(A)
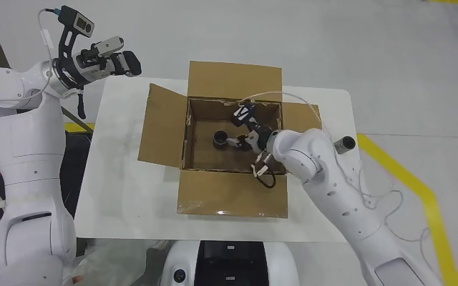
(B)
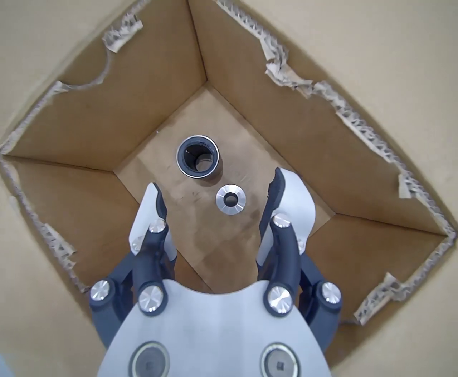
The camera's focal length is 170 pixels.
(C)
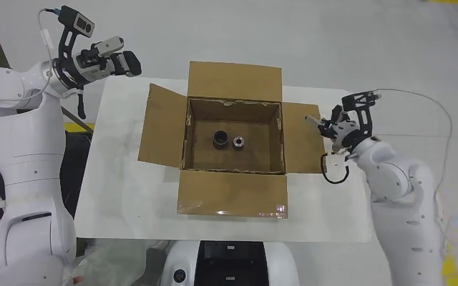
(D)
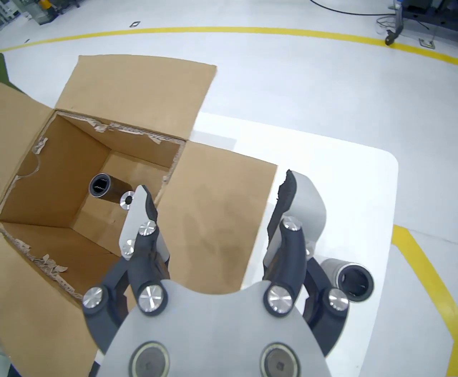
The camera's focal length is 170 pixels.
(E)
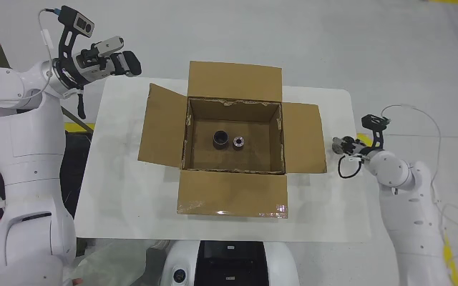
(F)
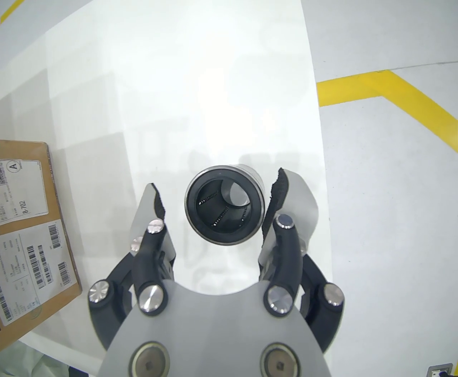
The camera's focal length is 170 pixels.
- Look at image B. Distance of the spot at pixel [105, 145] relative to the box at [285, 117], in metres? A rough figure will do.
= 0.22
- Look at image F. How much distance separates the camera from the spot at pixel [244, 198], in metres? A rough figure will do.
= 0.16
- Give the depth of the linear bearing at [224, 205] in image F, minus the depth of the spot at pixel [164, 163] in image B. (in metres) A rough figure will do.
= -0.12
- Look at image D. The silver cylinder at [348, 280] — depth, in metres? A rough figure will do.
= 0.22
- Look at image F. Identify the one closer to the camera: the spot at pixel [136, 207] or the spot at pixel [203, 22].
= spot at pixel [203, 22]
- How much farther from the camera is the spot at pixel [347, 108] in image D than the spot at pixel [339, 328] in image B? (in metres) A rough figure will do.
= 0.97
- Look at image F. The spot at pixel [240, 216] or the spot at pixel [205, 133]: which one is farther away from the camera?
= spot at pixel [205, 133]
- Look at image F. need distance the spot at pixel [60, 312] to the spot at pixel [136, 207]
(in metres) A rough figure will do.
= 0.28
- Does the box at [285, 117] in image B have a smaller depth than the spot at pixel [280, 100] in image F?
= no
